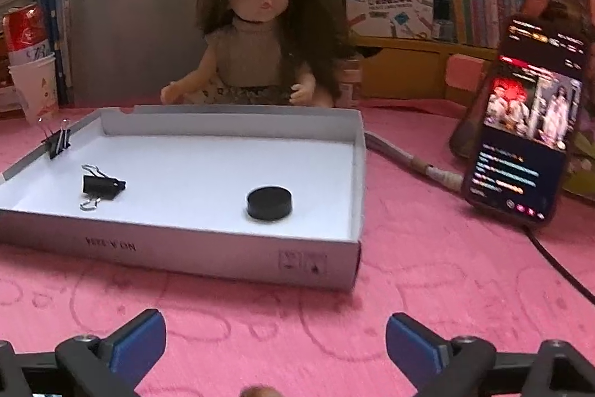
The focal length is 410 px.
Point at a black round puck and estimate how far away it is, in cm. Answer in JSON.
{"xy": [267, 203], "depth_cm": 30.1}
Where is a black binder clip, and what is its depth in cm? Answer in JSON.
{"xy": [102, 185], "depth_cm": 32.6}
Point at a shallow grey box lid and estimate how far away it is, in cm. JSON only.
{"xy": [175, 245], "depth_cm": 23.7}
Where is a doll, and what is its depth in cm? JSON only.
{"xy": [255, 42], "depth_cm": 45.2}
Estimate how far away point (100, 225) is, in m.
0.239
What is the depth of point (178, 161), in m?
0.387
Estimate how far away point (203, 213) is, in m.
0.309
